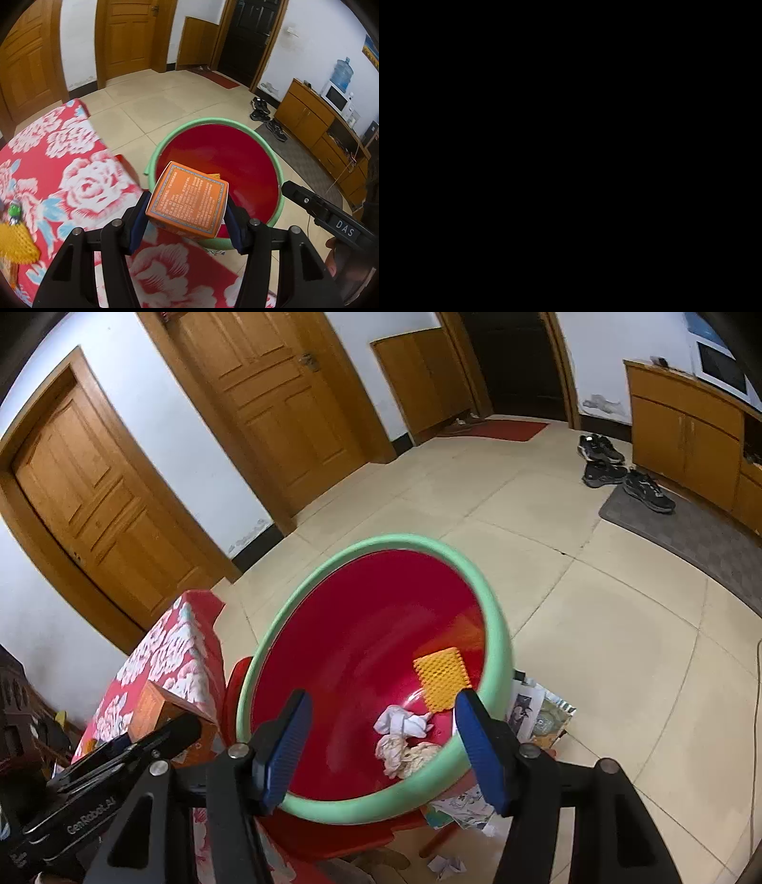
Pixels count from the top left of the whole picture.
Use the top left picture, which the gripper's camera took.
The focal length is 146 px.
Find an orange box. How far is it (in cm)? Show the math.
Pixel: (187, 200)
Edge pixels: (155, 187), (225, 214)
Size in the image = √((225 − 155)² + (214 − 187)²) = 75 px
Actual size ≈ 4.9 cm
Distance = focal length × actual size / size in the image = 146 × 4.9 / 75 = 9.5 cm
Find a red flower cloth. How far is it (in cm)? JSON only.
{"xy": [78, 180], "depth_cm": 14.6}
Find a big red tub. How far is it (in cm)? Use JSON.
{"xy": [237, 166], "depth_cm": 36.3}
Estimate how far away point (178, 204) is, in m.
0.087
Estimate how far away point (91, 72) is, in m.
1.100
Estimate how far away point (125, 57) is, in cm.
143.3
